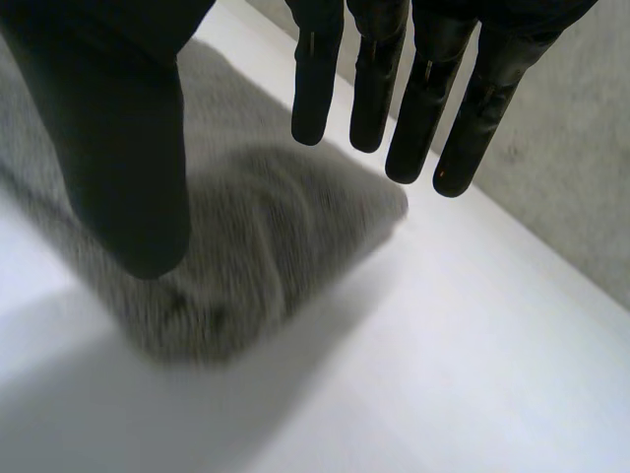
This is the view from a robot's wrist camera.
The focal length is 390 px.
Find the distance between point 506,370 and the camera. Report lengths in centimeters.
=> 33.3 cm.
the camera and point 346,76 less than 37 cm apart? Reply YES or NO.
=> NO.
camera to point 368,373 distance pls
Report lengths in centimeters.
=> 27.6 cm.
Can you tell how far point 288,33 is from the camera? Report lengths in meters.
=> 0.736 m.
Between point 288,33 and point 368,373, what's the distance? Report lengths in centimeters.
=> 67.0 cm.
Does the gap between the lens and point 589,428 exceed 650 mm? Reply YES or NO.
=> NO.
